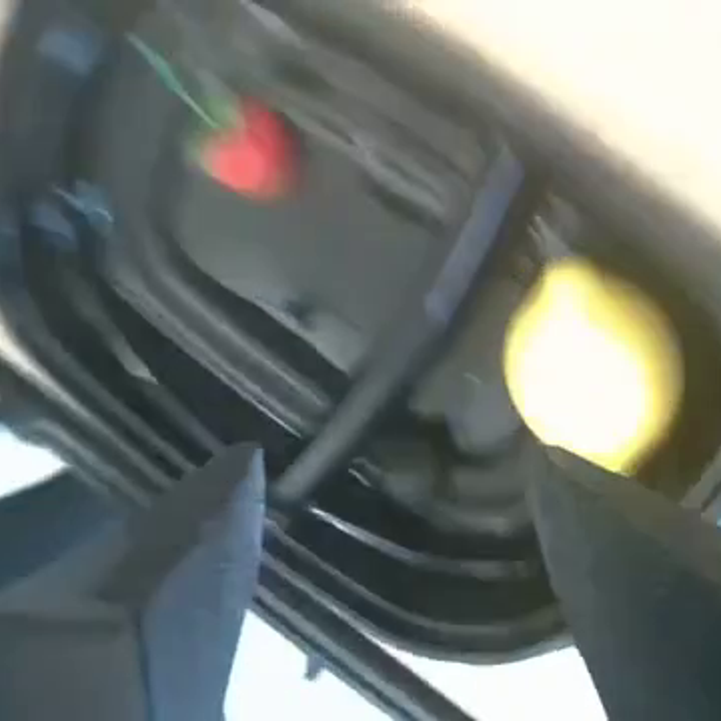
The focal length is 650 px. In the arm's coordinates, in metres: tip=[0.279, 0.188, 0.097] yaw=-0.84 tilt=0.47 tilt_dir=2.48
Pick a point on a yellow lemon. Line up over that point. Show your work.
Yellow lemon: pixel (591, 343)
Going straight down, the gripper lands at: (514, 325)
Gap right in the picture ≈ 0.020 m
Gap up in the picture ≈ 0.001 m
Picture right, in the arm's axes = (cos(yaw), sin(yaw)) = (cos(-0.84), sin(-0.84)) = (0.667, -0.745)
Picture up, in the arm's axes = (-sin(yaw), cos(yaw)) = (0.745, 0.667)
Move = gap right × picture right + gap up × picture up = 0.020 × (0.667, -0.745) + 0.001 × (0.745, 0.667) = (0.014, -0.014) m
New position = tip + move = (0.279, 0.188) + (0.014, -0.014) = (0.293, 0.174) m
Length of the move = √(0.014² + (-0.014)²) = 0.01980 m
Lined up before moving (within 0.02 m)? 0.01980 < 0.02, so yes
